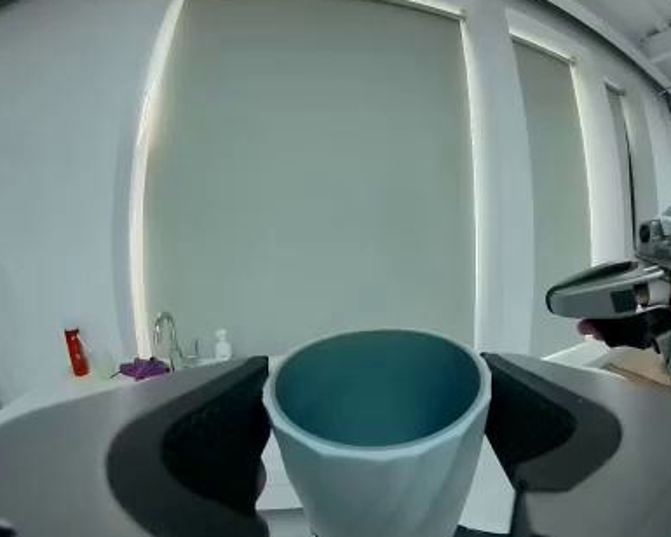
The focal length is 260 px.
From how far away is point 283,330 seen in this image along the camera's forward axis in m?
1.11

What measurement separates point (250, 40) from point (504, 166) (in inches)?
52.22

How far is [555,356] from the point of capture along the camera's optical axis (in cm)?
127.6

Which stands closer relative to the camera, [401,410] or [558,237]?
[401,410]

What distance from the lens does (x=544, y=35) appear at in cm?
95.1

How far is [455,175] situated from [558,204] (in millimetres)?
753

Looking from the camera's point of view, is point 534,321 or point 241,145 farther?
point 534,321

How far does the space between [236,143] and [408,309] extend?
1035 mm

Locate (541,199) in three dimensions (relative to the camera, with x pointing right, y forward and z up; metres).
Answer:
(1.152, 1.165, 0.364)

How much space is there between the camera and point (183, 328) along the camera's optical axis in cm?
106.6

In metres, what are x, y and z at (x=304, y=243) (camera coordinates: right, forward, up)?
(-0.130, 1.082, 0.102)

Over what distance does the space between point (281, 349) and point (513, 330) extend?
1051 millimetres

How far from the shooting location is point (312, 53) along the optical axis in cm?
98.0

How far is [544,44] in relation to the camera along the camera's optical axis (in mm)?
1020

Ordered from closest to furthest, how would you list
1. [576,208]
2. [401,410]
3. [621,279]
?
[401,410]
[621,279]
[576,208]

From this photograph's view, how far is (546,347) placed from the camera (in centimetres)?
127.5

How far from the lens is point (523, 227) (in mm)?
1013
